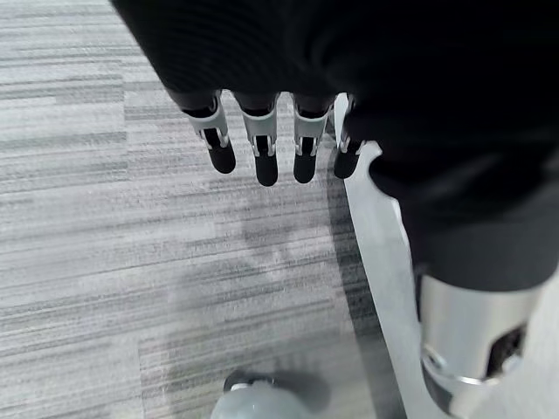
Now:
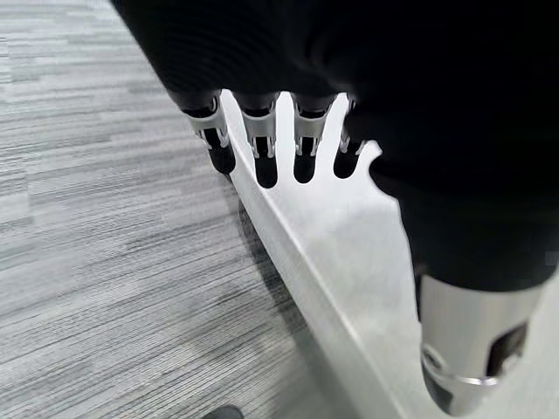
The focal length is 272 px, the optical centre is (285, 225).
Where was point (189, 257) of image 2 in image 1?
[267, 211]
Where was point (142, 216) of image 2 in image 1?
hidden
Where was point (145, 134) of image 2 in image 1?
hidden
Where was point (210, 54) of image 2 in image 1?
on the gripper
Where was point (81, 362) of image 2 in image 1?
[158, 290]
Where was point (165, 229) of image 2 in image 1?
[248, 174]
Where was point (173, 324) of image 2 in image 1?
[241, 276]
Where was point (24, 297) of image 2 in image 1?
[114, 215]
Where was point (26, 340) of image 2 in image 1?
[113, 257]
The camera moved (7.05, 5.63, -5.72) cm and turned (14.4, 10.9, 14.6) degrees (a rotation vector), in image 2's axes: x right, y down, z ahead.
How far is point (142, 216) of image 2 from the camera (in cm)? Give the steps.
Same point in image 1: hidden, so can't triangulate
Depth by eye: about 55.7 cm
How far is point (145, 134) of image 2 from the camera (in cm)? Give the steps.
Same point in image 1: hidden, so can't triangulate
Depth by eye: about 68.5 cm
